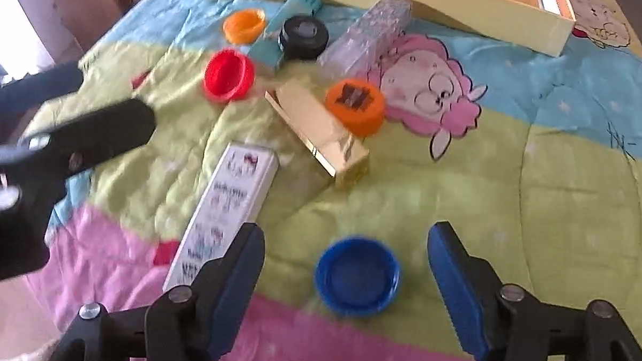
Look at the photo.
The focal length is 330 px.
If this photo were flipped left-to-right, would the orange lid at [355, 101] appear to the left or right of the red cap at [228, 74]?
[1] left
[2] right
1
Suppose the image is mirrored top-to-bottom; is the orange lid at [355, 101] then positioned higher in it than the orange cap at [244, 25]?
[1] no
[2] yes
2
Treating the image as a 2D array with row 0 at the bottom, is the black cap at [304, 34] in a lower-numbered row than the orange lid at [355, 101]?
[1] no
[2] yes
1
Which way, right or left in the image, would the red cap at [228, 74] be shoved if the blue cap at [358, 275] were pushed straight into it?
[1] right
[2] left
2
